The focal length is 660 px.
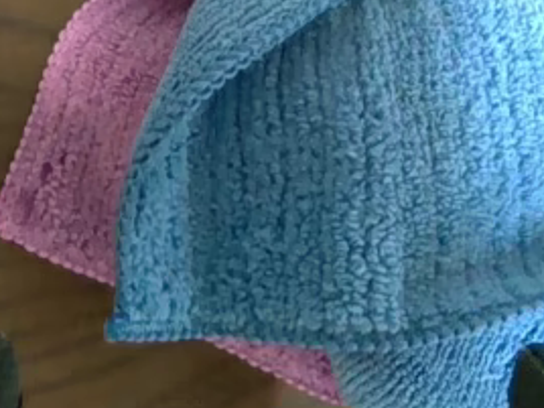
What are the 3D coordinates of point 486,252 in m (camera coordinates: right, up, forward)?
(0.041, -0.009, 0.127)

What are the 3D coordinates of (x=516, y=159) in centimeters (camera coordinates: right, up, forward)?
(5.0, 0.9, 13.5)

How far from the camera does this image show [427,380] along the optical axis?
12.9 centimetres

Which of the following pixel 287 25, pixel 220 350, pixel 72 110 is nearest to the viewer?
pixel 287 25

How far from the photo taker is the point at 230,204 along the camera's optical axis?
0.122 metres

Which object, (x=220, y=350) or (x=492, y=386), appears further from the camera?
(x=220, y=350)

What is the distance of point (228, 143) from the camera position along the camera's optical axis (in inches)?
4.81

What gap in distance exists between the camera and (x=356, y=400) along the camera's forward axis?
133 mm

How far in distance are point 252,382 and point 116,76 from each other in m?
0.082

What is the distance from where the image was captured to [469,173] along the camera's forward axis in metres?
0.130

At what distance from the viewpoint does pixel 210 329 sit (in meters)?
0.119

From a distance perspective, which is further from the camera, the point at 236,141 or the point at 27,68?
the point at 27,68

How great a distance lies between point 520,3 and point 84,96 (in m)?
0.102

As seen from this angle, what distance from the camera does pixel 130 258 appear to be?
111 mm

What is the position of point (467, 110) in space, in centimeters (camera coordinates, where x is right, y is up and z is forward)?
(4.0, 1.9, 13.3)

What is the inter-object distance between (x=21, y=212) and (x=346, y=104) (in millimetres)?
69

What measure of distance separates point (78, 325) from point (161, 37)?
0.066 metres

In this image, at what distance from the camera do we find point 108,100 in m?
0.139

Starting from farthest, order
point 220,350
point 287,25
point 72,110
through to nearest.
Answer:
1. point 220,350
2. point 72,110
3. point 287,25

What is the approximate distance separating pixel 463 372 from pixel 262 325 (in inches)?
1.63

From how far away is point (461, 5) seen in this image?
0.144 metres

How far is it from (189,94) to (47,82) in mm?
46
